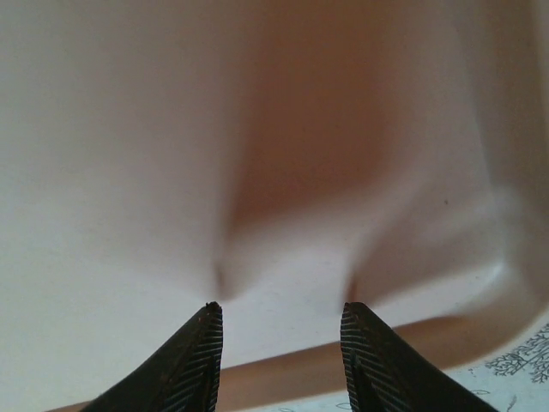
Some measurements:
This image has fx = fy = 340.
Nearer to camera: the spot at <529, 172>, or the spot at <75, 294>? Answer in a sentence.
The spot at <529, 172> is the nearer one.

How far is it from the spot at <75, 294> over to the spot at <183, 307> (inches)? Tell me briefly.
Best guess: 1.4 inches.

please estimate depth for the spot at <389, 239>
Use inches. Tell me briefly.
Estimated at 3.4 inches.

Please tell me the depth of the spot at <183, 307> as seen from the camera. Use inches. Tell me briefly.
Maybe 4.2 inches.

